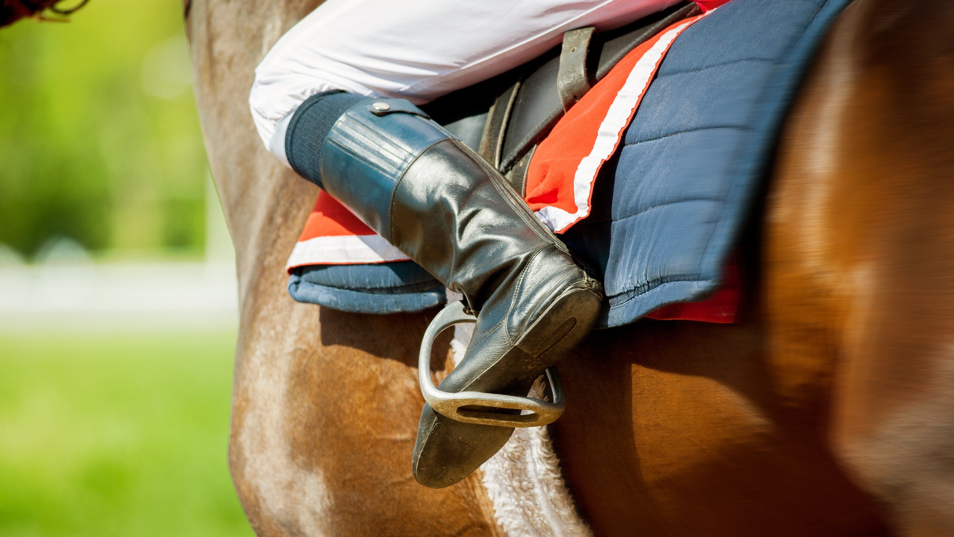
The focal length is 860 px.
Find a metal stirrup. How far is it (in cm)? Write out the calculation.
Position in the image: (479, 397)
Edges: (422, 350), (544, 424)
Span in the image = √((544 - 422)² + (424 - 350)²) = 143 px
Real span ≈ 15.2 cm
Distance = focal length · real span / span in the image = 860 · 15.2 / 143 = 91.4 cm
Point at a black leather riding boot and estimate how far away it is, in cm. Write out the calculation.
Position in the image: (459, 257)
Edges: (381, 99), (525, 395)
Span in the image = √((525 - 381)² + (395 - 99)²) = 329 px
Real span ≈ 35.4 cm
Distance = focal length · real span / span in the image = 860 · 35.4 / 329 = 92.5 cm
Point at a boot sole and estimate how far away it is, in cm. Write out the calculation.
Position in the image: (530, 360)
Edges: (418, 481), (591, 291)
Span in the image = √((591 - 418)² + (481 - 291)²) = 257 px
Real span ≈ 27.2 cm
Distance = focal length · real span / span in the image = 860 · 27.2 / 257 = 91.0 cm
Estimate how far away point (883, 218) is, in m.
0.709
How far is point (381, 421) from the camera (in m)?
1.133
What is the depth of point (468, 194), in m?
0.921
